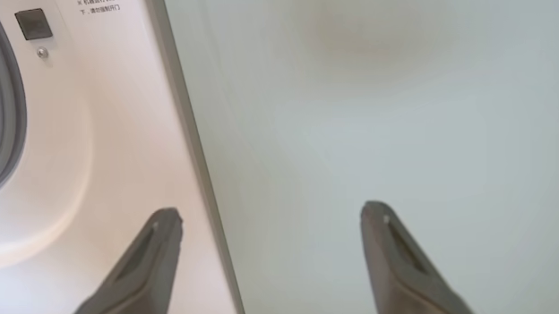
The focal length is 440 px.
- Tell me whether the spot at pixel (x=96, y=110) is closer to the camera than the spot at pixel (x=48, y=300).
= Yes.
- distance camera the spot at pixel (x=54, y=72)
Give it in m.
= 0.352
- From the camera, how far is the spot at pixel (x=199, y=158)? Give it in m.
= 0.384
- Find the distance between the spot at pixel (x=172, y=173) and the spot at pixel (x=48, y=300). Give it in m.
= 0.260
- Is it the case that the spot at pixel (x=23, y=213) lies farther from the camera than the spot at pixel (x=172, y=173)?
= Yes.
- Camera distance of the spot at pixel (x=192, y=222)? Give it in m.
= 0.417
